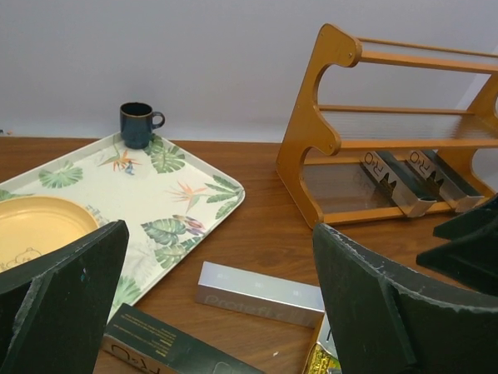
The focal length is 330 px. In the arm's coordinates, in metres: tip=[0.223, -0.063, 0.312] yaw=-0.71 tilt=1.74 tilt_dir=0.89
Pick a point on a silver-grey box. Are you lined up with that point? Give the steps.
Silver-grey box: pixel (230, 288)
Going straight down, the gripper lands: below the picture
Gap right in the picture ~ 0.048 m
Gap up in the picture ~ 0.137 m
Picture right, in the arm's axes = (cos(yaw), sin(yaw)) = (cos(-0.71), sin(-0.71)) = (0.758, -0.652)
Picture up, in the arm's axes = (-sin(yaw), cos(yaw)) = (0.652, 0.758)
Move = gap right * picture right + gap up * picture up = 0.048 * (0.758, -0.652) + 0.137 * (0.652, 0.758) = (0.126, 0.073) m
Target = tip + move = (0.223, -0.063) + (0.126, 0.073) = (0.349, 0.010) m
Length of the move = sqrt(0.126**2 + 0.073**2) = 0.146 m
Lined up (within 0.02 m)? 0.146 >= 0.02, so no
